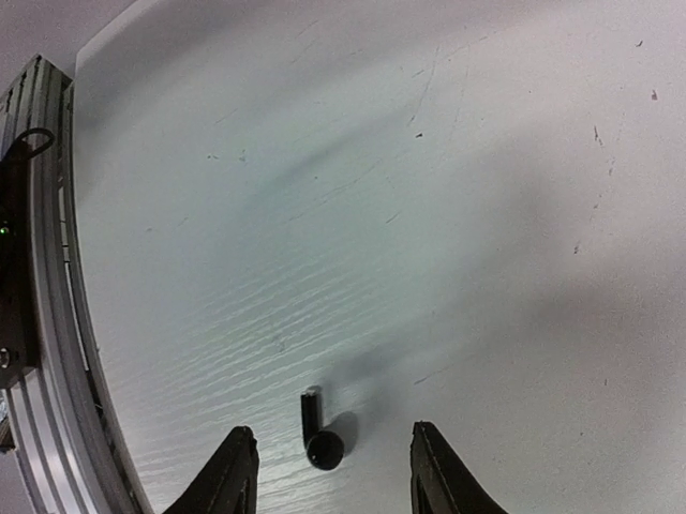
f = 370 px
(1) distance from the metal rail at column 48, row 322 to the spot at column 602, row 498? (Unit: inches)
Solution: Approx. 12 inches.
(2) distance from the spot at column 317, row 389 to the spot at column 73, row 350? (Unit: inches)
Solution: Approx. 6 inches.
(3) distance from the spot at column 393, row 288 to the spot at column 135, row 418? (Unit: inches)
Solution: Approx. 6 inches.
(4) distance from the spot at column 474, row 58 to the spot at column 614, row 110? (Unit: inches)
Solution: Approx. 3 inches.
